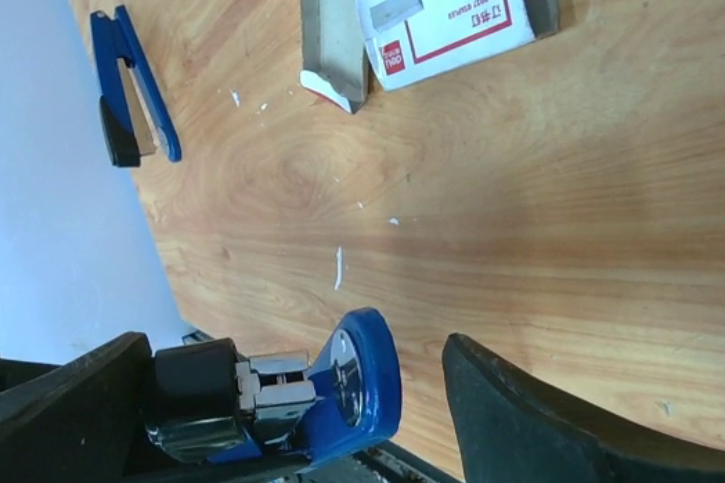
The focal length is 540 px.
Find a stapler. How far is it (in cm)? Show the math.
Position in the image: (121, 58)
Opposite edges: (112, 19), (146, 154)
Size in the image = sqrt((146 - 112)**2 + (154 - 19)**2) = 139 px
True size ~ 13.3 cm
Depth = focal length * true size / size in the image = 540 * 13.3 / 139 = 51.7 cm
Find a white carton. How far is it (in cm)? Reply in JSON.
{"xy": [443, 8], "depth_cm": 16.0}
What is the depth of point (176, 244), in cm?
67.4
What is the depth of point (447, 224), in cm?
21.3
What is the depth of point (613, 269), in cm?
15.6
